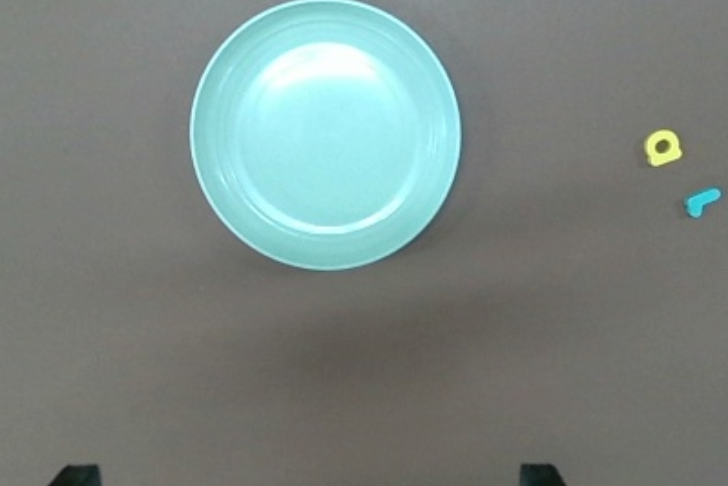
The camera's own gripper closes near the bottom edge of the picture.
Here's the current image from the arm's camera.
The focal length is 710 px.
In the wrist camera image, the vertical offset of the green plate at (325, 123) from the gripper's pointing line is 3.8in up.
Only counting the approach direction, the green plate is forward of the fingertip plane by 15.0in.
